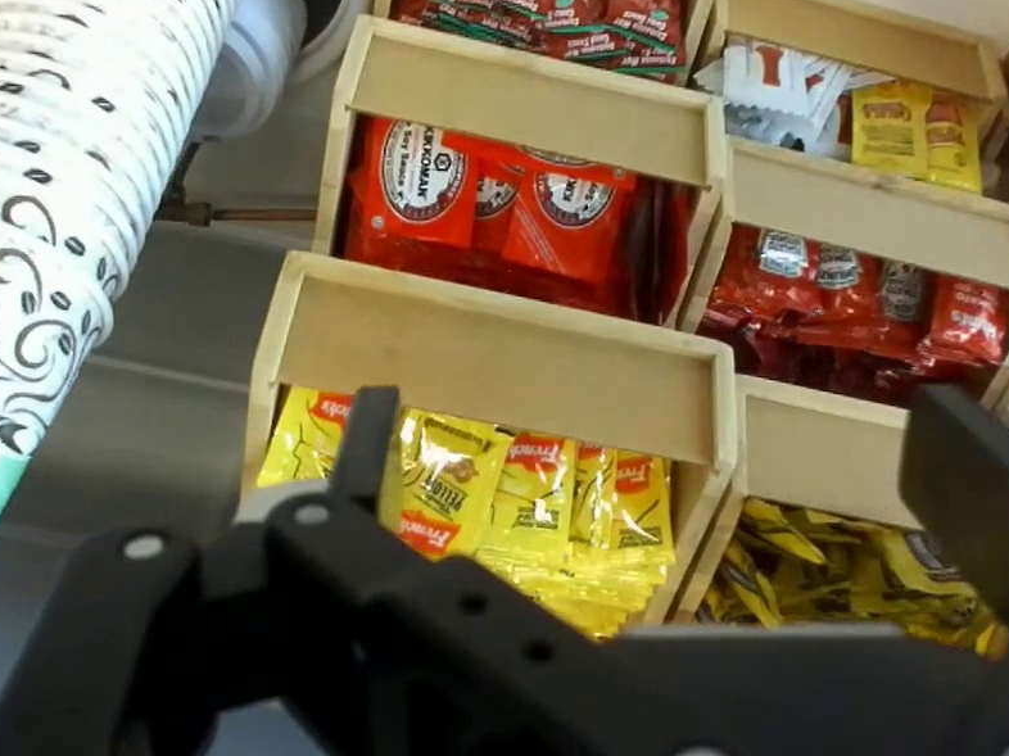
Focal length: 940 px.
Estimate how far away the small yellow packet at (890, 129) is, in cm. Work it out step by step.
Actual size ≈ 3.9 cm
Edge pixels: (853, 128), (926, 131)
Size in pixels = √((926 − 853)² + (131 − 128)²) = 73 px
Distance from the camera = focal length × actual size / size in pixels = 940 × 3.9 / 73 = 50.2 cm
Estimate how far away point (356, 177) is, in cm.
41.4
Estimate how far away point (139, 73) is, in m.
0.348
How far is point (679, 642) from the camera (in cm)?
9.6
